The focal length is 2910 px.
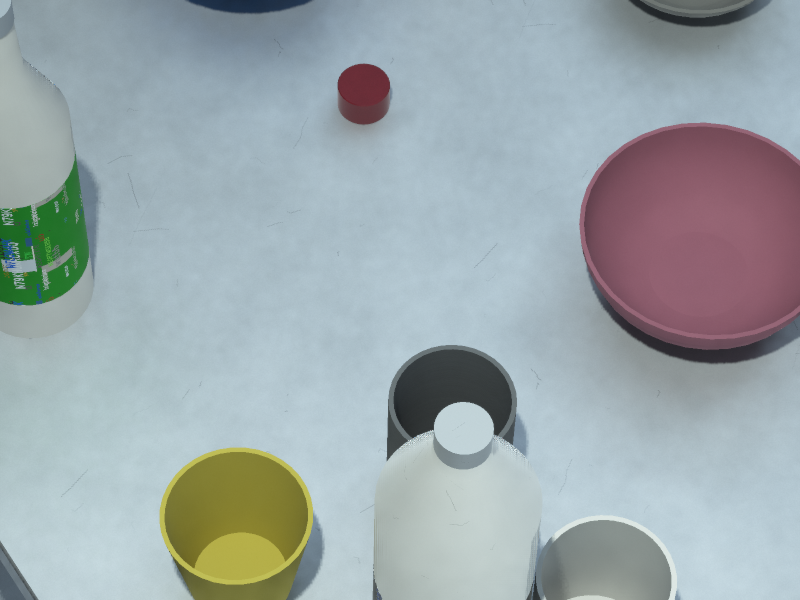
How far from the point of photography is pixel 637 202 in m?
1.874

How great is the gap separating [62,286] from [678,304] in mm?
390

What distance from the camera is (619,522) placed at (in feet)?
5.446

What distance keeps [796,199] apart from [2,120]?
0.522 m

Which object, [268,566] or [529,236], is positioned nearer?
[268,566]

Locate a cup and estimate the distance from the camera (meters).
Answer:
(237, 524), 1.757 meters

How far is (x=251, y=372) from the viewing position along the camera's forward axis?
1.826 m

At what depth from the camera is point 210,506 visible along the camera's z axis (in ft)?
5.691

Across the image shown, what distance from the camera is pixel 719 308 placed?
185.1 cm

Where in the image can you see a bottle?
[456, 515]

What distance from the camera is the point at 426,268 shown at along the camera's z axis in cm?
186.8

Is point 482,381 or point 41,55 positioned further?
point 41,55

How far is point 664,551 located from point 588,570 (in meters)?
0.078

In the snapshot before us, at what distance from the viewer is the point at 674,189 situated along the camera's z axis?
188.2cm

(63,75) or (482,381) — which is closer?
(482,381)

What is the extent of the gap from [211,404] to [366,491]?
11.4 centimetres

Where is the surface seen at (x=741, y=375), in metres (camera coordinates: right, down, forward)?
(0.215, 0.048, 1.830)

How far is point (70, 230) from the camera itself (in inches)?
69.35

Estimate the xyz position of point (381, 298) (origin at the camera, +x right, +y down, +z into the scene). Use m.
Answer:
(-0.012, -0.001, 1.856)
